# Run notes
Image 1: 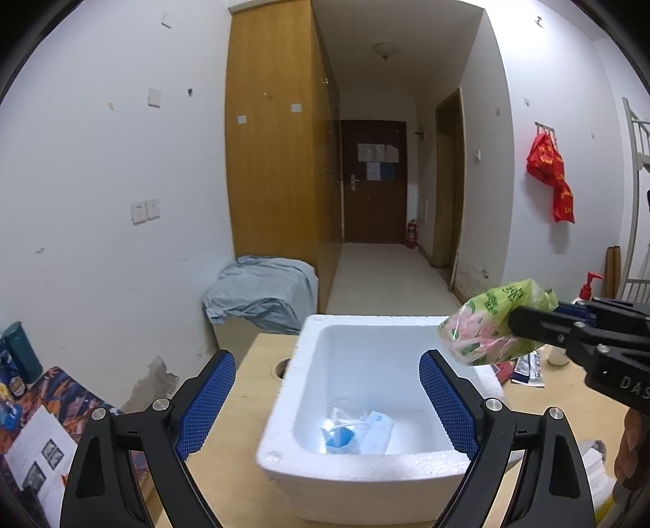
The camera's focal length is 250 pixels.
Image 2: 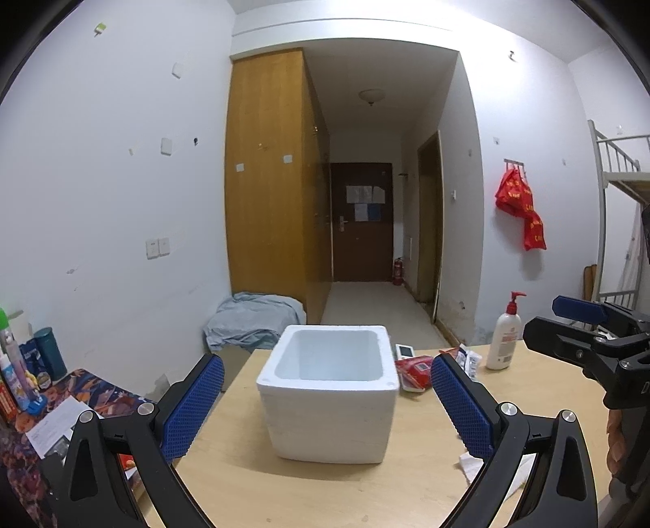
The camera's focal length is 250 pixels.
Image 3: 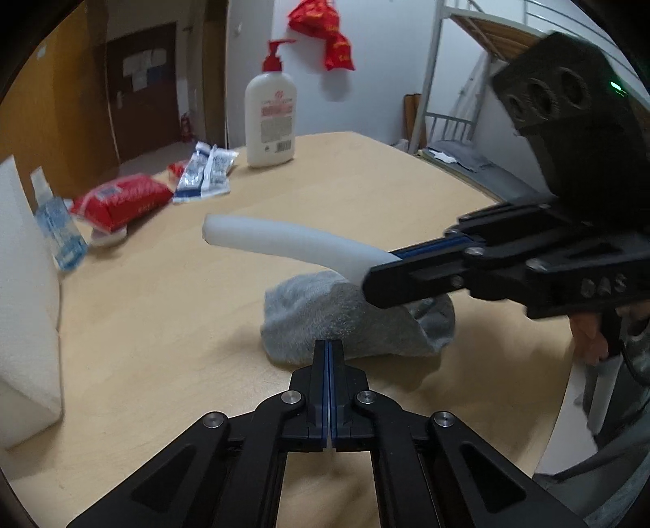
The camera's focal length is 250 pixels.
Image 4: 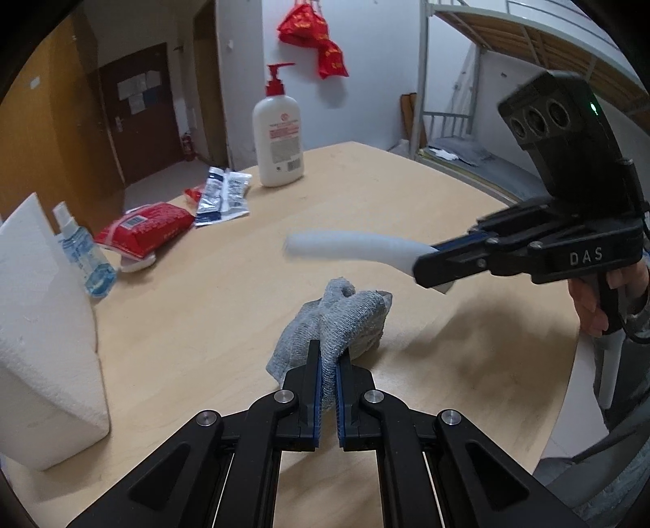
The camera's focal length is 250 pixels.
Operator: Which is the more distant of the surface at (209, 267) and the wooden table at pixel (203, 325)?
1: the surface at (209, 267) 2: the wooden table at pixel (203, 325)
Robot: 1
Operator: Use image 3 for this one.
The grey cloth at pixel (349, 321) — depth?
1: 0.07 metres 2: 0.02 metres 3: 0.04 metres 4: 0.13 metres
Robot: 4
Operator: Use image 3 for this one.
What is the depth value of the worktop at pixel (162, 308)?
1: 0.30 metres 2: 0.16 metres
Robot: 2
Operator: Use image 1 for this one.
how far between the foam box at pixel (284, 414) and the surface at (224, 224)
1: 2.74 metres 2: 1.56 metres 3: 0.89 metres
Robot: 2
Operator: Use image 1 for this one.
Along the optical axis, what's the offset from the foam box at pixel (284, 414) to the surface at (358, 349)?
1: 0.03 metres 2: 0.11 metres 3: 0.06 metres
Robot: 2
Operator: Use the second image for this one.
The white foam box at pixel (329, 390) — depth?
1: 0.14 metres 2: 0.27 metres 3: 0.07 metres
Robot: 2
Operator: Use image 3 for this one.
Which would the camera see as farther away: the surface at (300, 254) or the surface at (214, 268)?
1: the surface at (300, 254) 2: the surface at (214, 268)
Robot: 2
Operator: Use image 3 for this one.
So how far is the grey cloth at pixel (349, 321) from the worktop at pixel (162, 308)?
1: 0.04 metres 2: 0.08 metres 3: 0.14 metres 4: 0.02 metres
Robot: 3
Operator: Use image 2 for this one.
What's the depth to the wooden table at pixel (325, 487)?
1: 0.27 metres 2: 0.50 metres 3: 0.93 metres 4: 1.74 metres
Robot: 1
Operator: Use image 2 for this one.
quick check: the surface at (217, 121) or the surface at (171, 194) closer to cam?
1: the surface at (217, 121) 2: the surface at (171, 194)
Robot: 2
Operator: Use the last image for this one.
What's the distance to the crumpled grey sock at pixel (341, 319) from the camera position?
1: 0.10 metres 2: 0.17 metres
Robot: 1
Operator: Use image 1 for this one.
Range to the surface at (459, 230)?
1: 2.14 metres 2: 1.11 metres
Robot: 1
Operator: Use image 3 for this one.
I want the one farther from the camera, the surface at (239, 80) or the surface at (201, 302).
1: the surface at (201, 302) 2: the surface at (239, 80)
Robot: 2
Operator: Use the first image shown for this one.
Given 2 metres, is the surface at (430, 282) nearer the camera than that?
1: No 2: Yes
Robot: 1
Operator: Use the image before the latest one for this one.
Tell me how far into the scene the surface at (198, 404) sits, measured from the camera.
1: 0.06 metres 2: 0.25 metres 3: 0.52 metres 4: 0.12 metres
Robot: 4
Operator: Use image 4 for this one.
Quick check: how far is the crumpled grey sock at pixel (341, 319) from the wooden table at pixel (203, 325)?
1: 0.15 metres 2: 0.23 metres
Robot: 1
